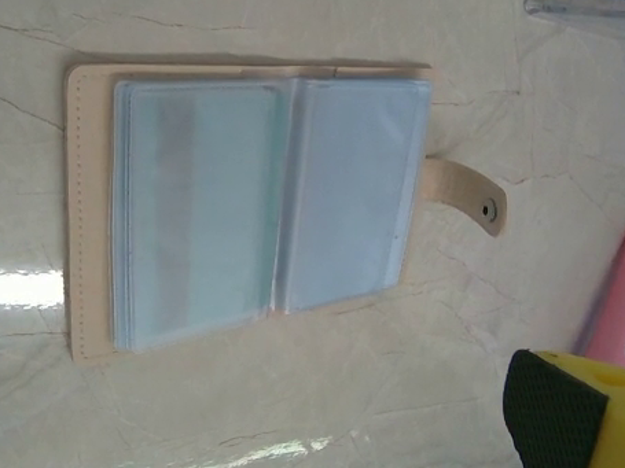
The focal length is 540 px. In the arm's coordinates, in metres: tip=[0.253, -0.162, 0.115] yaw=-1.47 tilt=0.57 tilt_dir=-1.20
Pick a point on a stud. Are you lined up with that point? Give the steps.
Stud: pixel (491, 209)
Going straight down, the gripper lands at: (78, 209)
Offset right in the picture ≈ 0.165 m
Offset up in the picture ≈ -0.024 m
Picture right, in the arm's axes = (cos(yaw), sin(yaw)) = (cos(-1.47), sin(-1.47)) = (0.101, -0.995)
Picture up, in the arm's axes = (-sin(yaw), cos(yaw)) = (0.995, 0.101)
Move = offset right · picture right + offset up · picture up = 0.165 · (0.101, -0.995) + (-0.024) · (0.995, 0.101) = (-0.007, -0.167) m
New position = tip + move = (0.253, -0.162) + (-0.007, -0.167) = (0.246, -0.329) m
Distance to move = √((-0.007)² + (-0.167)²) = 0.167 m
Lined up (within 0.02 m)? 0.167 ≥ 0.02, so no
